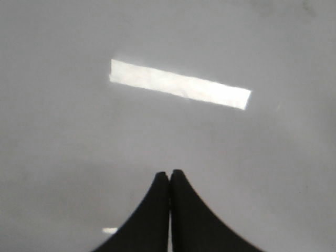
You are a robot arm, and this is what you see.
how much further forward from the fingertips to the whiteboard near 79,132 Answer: 0.085 meters
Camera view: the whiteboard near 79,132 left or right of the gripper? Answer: left
